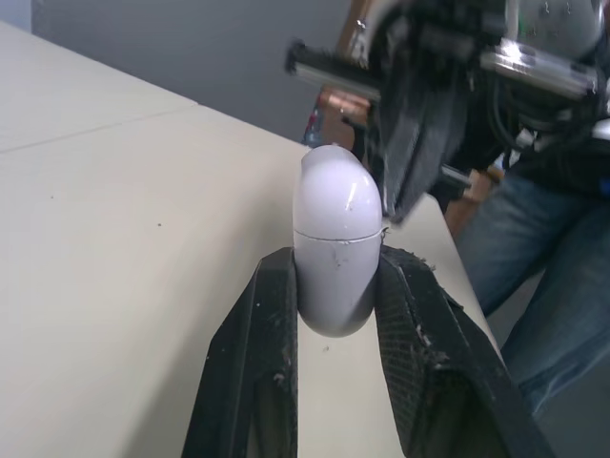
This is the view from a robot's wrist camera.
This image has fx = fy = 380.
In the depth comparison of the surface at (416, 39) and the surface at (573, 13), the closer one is the surface at (416, 39).
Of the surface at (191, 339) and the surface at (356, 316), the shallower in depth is the surface at (356, 316).
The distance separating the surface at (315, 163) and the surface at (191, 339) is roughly 14.1 cm.
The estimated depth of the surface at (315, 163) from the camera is 8.4 cm.
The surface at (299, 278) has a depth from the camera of 8.3 cm.
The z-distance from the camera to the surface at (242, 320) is 6.8 cm.
